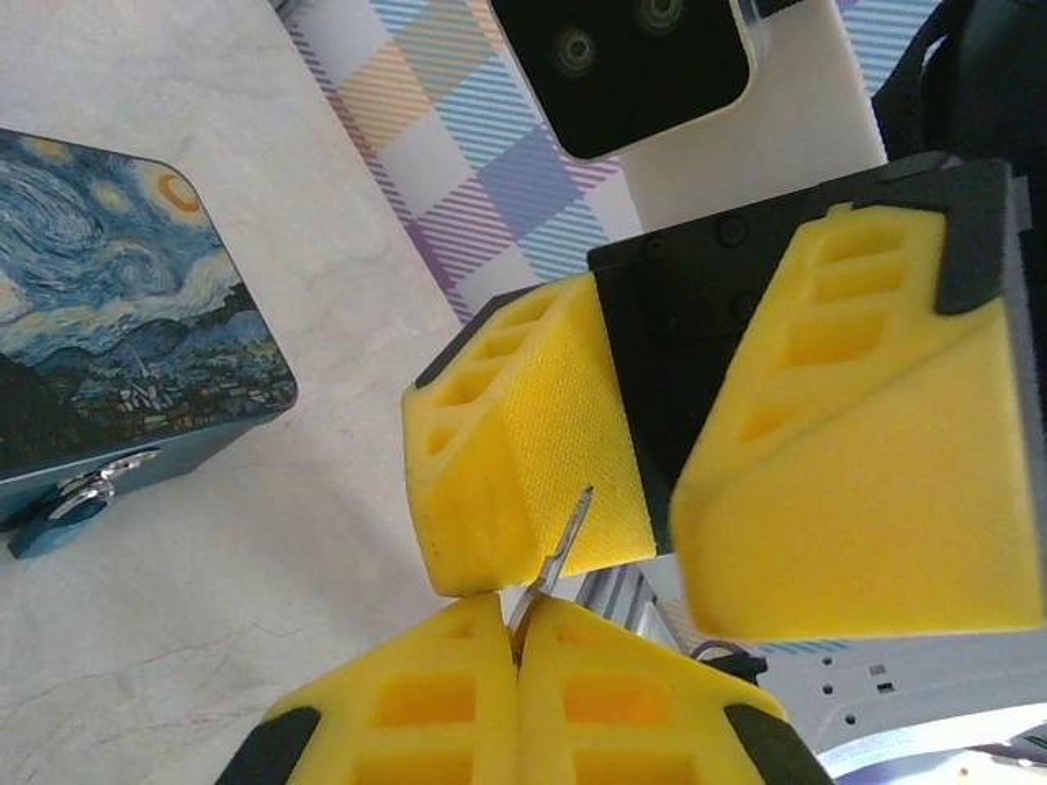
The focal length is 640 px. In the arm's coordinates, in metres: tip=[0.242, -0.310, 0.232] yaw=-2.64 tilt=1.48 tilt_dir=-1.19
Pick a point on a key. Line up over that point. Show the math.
Key: pixel (565, 547)
Where the gripper would land: below the picture
Error right in the picture ≈ 0.002 m
Error up in the picture ≈ 0.014 m
Picture right, in the arm's axes = (cos(yaw), sin(yaw)) = (cos(-2.64), sin(-2.64)) = (-0.877, -0.481)
Picture up, in the arm's axes = (-sin(yaw), cos(yaw)) = (0.481, -0.877)
Move = error right × picture right + error up × picture up = 0.002 × (-0.877, -0.481) + 0.014 × (0.481, -0.877) = (0.005, -0.013) m
Target = tip + move = (0.242, -0.310) + (0.005, -0.013) = (0.247, -0.323) m
Distance to move = √(0.005² + (-0.013)²) = 0.014 m
Lined up to begin with (within 0.02 m)? 0.014 < 0.02, so yes
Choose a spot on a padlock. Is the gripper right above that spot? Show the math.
Padlock: pixel (58, 512)
Where the gripper would land: below the picture
Error right in the picture ≈ -0.035 m
Error up in the picture ≈ 0.106 m
Picture right, in the arm's axes = (cos(yaw), sin(yaw)) = (cos(-2.64), sin(-2.64)) = (-0.877, -0.481)
Picture up, in the arm's axes = (-sin(yaw), cos(yaw)) = (0.481, -0.877)
Move = error right × picture right + error up × picture up = -0.035 × (-0.877, -0.481) + 0.106 × (0.481, -0.877) = (0.082, -0.076) m
Target = tip + move = (0.242, -0.310) + (0.082, -0.076) = (0.324, -0.386) m
Distance to move = √(0.082² + (-0.076)²) = 0.112 m
Lined up (within 0.02 m)? 0.112 ≥ 0.02, so no
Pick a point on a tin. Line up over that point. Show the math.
Tin: pixel (133, 295)
Where the gripper would land: below the picture
Error right in the picture ≈ -0.069 m
Error up in the picture ≈ 0.166 m
Picture right, in the arm's axes = (cos(yaw), sin(yaw)) = (cos(-2.64), sin(-2.64)) = (-0.877, -0.481)
Picture up, in the arm's axes = (-sin(yaw), cos(yaw)) = (0.481, -0.877)
Move = error right × picture right + error up × picture up = -0.069 × (-0.877, -0.481) + 0.166 × (0.481, -0.877) = (0.140, -0.112) m
Target = tip + move = (0.242, -0.310) + (0.140, -0.112) = (0.382, -0.422) m
Distance to move = √(0.140² + (-0.112)²) = 0.179 m
Lined up to begin with (within 0.02 m)? 0.179 ≥ 0.02, so no
